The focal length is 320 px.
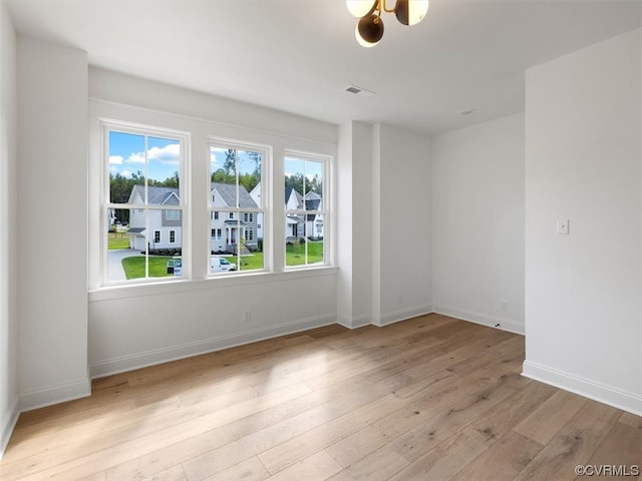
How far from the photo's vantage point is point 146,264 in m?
3.20

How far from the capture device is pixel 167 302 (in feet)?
10.5

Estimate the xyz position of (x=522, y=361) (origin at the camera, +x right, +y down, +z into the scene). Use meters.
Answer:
(2.00, 1.20, 3.19)

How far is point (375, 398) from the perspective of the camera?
253 cm

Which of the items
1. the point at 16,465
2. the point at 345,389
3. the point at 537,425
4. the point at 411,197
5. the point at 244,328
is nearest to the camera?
the point at 16,465

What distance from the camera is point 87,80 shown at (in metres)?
2.63

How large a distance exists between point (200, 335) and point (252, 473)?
1.88 meters

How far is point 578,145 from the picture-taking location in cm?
257

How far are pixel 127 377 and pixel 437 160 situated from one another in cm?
474

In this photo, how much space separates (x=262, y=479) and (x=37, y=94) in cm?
303

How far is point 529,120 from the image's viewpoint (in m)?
2.84

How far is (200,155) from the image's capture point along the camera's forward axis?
3365mm

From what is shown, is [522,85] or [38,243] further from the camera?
[522,85]

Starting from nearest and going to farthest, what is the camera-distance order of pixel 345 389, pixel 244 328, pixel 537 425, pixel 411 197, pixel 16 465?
1. pixel 16 465
2. pixel 537 425
3. pixel 345 389
4. pixel 244 328
5. pixel 411 197

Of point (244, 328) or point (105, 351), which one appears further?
point (244, 328)

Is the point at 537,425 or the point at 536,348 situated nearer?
the point at 537,425

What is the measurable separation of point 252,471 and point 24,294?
208 cm

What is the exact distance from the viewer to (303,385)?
2740mm

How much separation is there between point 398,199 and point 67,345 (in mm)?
3956

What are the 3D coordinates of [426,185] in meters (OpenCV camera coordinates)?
(1.62, -0.84, 4.92)

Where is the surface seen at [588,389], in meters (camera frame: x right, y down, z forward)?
(2.11, 1.18, 2.54)

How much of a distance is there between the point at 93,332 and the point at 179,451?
1.53 meters

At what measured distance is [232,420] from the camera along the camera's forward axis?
2248 millimetres
